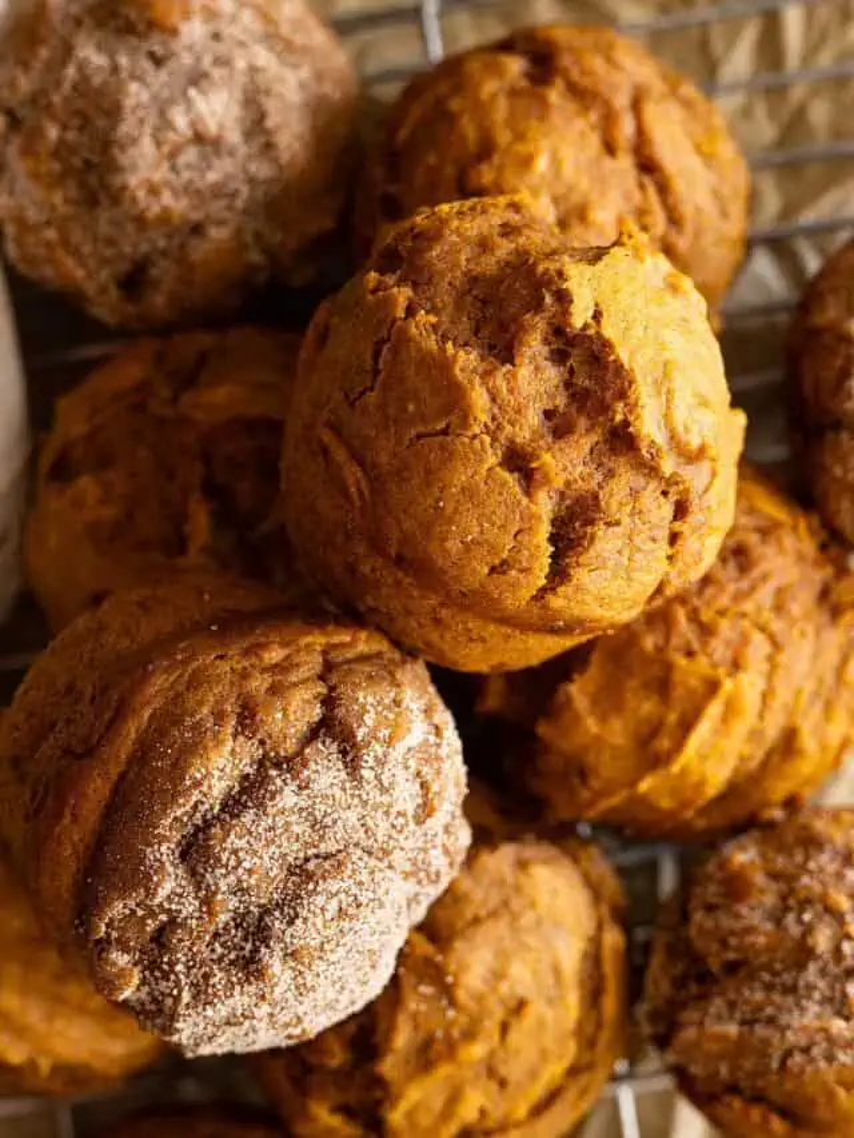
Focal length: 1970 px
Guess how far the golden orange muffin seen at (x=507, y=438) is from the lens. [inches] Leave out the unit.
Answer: 11
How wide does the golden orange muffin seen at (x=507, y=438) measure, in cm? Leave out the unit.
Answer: 7
